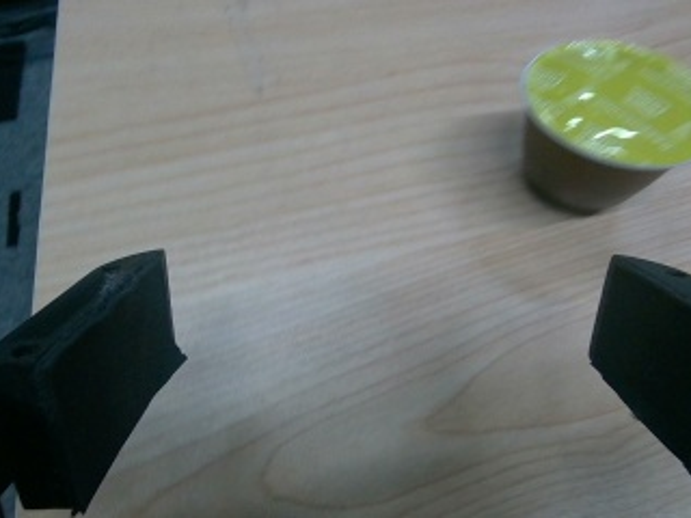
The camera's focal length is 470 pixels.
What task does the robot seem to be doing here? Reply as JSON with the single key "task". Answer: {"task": "reaching toward a small pod on a wooden surface, probably to pick it up"}
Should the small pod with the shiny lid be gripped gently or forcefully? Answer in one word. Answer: Gently
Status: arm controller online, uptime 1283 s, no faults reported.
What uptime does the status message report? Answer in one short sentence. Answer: The reported uptime is 1283 s.
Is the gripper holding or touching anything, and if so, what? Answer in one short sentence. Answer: The gripper isn't holding anything; its jaws are open and empty.
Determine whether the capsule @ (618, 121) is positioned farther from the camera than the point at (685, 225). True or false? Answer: False.
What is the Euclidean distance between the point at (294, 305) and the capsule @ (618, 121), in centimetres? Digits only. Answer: 10.3
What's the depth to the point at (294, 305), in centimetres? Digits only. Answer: 13.6
